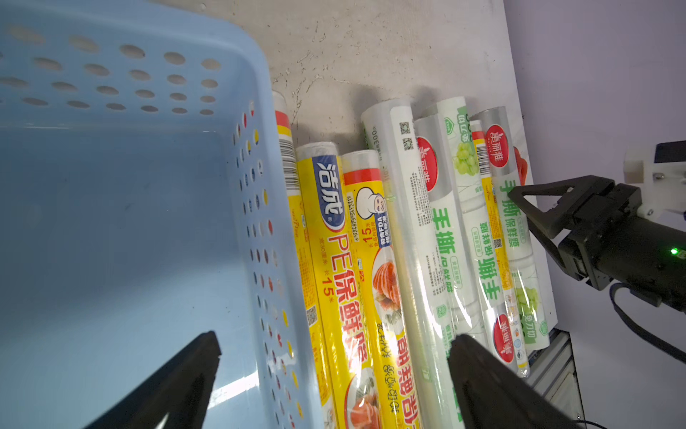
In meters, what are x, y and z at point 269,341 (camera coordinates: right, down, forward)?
(-0.044, 0.078, 0.154)

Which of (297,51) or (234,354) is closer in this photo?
(234,354)

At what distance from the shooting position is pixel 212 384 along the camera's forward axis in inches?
3.54

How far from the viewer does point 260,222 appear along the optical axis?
0.450ft

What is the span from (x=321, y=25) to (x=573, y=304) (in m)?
0.623

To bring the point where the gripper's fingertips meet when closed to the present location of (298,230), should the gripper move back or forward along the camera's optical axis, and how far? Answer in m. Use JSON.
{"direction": "forward", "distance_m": 0.073}

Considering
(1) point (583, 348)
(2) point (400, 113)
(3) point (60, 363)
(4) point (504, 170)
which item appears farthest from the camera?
(1) point (583, 348)

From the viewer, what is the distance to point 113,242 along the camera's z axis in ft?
0.472

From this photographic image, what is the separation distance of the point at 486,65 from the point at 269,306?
1.596 feet

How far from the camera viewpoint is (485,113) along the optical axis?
0.317 meters

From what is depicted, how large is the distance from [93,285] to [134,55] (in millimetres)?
121

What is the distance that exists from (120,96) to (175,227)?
75 mm

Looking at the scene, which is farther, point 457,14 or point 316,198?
point 457,14

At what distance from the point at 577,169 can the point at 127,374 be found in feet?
2.203

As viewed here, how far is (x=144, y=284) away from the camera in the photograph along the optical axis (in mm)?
150

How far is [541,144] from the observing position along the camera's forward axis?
1.610 feet

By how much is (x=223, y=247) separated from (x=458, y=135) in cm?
26.0

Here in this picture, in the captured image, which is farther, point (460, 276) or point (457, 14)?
point (457, 14)

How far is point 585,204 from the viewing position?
24.0 cm

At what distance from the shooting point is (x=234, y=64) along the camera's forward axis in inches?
4.54

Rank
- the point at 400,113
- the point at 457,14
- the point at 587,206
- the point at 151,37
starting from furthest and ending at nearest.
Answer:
the point at 457,14 > the point at 587,206 > the point at 400,113 > the point at 151,37

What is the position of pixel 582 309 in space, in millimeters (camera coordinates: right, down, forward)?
(462, 173, 454)

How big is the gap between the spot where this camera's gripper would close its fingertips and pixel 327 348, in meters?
0.093

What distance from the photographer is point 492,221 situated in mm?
302

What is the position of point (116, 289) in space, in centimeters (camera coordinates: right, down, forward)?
(-13.2, 4.4, 14.3)

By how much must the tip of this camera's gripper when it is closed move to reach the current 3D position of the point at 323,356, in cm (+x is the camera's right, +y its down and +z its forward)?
(-1.1, 4.7, 7.7)

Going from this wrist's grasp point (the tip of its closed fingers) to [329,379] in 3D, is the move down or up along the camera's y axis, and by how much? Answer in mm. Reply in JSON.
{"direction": "down", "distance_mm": 63}
